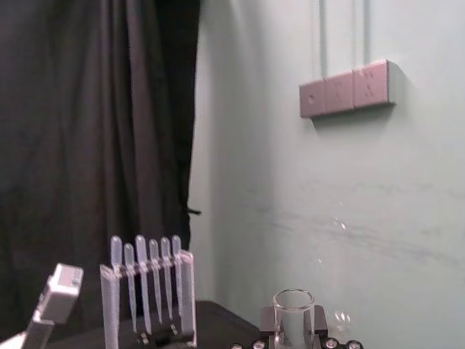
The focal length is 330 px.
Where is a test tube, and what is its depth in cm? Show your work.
Location: (292, 304)
Edges: (275, 337), (313, 336)
Apparent size = √((313 − 275)² + (337 − 336)²) = 38 px
Physical size ≈ 1.7 cm
Depth = focal length × physical size / apparent size = 330 × 1.7 / 38 = 14.8 cm
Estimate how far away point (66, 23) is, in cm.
109.1
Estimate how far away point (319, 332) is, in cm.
15.3
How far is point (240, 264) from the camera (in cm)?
128.7
